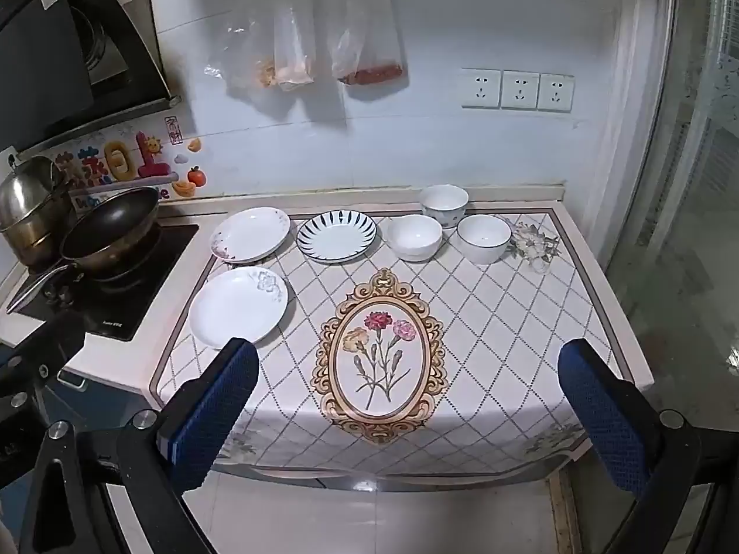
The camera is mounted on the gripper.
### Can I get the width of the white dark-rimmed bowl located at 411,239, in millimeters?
About 118 mm

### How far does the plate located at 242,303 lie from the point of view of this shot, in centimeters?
About 63.6 cm

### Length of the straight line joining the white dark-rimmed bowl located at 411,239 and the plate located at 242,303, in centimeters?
About 37.1 cm

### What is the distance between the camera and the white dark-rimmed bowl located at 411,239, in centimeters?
About 77.1 cm

